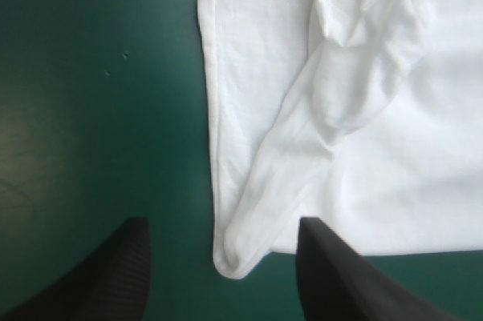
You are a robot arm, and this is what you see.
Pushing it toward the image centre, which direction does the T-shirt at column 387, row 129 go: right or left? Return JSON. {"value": "left"}
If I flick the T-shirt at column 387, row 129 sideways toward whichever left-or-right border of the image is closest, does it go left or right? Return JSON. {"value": "right"}
